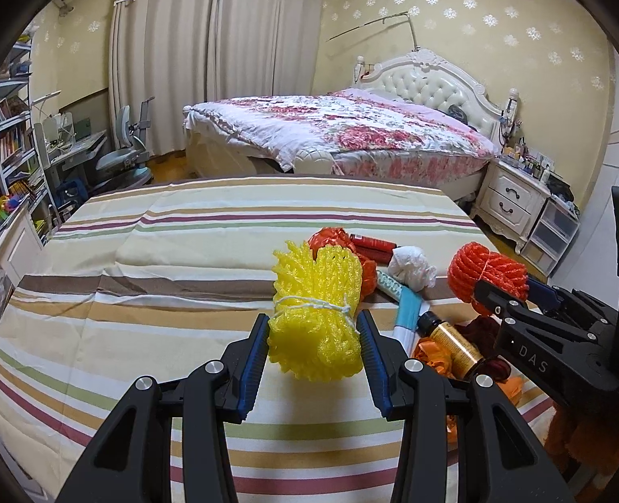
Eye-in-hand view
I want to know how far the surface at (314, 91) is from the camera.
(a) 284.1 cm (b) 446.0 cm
(a)

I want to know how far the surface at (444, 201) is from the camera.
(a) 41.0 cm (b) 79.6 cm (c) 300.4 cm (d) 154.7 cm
(a)

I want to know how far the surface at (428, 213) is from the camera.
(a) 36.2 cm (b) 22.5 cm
(a)

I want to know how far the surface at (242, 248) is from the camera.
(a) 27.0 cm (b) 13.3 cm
(a)

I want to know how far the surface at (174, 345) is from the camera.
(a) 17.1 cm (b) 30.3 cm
(a)

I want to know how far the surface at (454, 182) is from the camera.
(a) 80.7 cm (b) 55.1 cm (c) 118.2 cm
(c)

